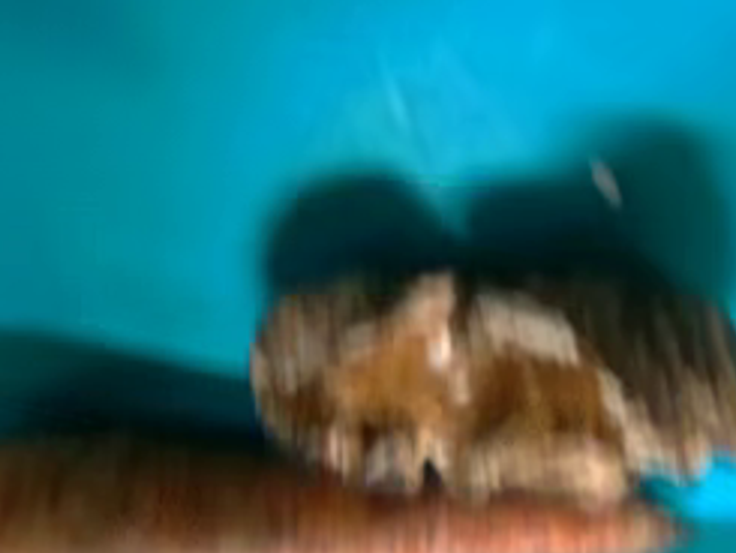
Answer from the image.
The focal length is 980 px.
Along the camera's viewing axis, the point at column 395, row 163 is 12.8 cm out.
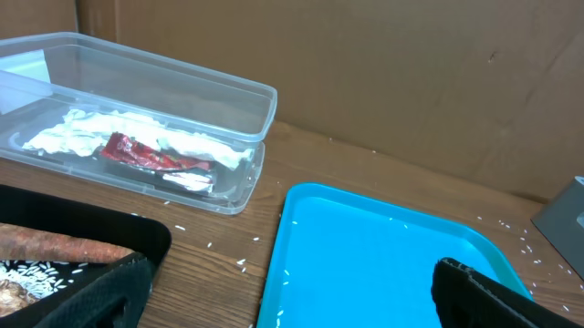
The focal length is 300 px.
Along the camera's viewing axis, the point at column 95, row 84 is 47.0 cm out.
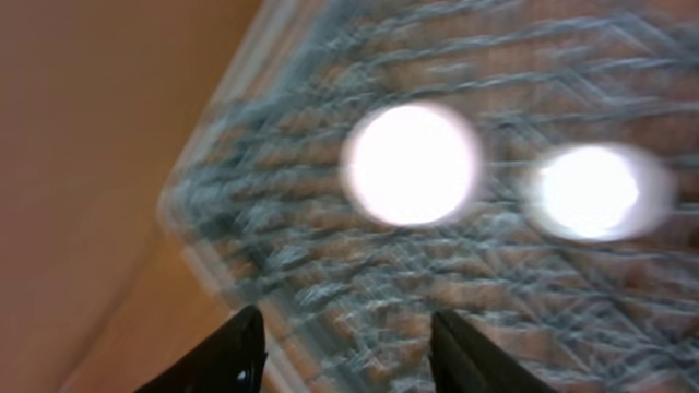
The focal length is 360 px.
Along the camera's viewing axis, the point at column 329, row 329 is 43.6 cm out.
